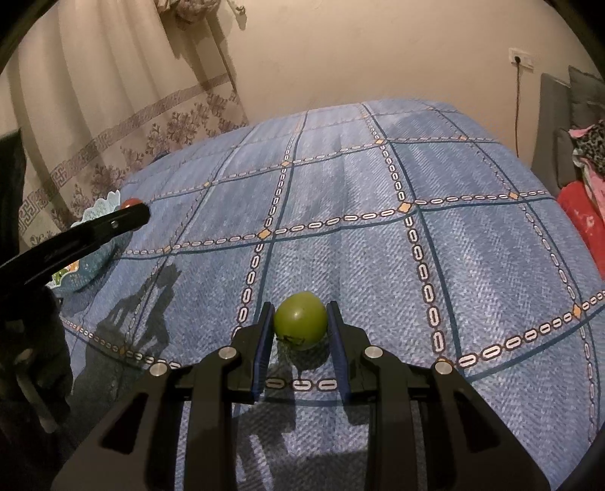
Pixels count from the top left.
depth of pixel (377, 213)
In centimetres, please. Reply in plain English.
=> Looking through the camera, pixel (377, 213) is about 18.9 cm away.
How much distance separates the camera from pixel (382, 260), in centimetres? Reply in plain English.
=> Looking through the camera, pixel (382, 260) is about 15.7 cm away.
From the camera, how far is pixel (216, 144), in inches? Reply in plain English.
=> The distance from the camera to pixel (216, 144) is 17.9 in.
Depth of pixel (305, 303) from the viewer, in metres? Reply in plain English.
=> Pixel (305, 303) has a depth from the camera of 0.109 m.
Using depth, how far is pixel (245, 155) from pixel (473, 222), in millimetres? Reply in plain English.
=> Pixel (473, 222) lies at a distance from pixel (245, 155) of about 340 mm.
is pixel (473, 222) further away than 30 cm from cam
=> No
